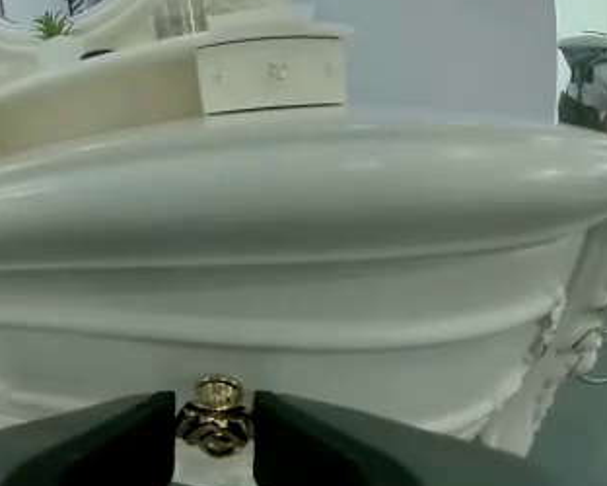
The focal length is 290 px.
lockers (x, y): not found
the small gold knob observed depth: 89 mm
